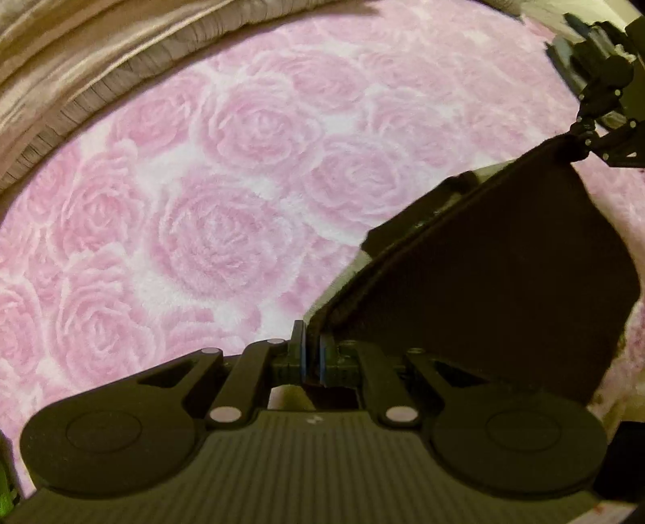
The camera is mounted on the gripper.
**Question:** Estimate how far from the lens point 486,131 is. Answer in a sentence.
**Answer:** That's 315 mm.

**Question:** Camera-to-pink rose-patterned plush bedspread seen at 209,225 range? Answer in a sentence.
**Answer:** The pink rose-patterned plush bedspread seen at 209,225 sits about 256 mm away.

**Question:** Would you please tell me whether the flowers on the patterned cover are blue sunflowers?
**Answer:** No, they are pink roses.

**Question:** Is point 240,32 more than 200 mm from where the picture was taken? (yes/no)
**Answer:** Yes.

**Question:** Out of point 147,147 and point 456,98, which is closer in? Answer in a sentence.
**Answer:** That would be point 147,147.

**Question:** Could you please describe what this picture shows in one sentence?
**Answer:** A black gripper in the foreground and another black mechanical gripper at the upper right hold a piece of dark cloth above a surface covered in pink and white rose-patterned fabric, with beige fabric at the upper left.

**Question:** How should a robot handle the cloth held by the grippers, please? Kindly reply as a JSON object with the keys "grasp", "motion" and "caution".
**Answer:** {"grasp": "pinch it firmly near its edges or corners", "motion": "move both grippers slowly and together", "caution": "avoid pulling it too tight, as it could stretch or slip out"}

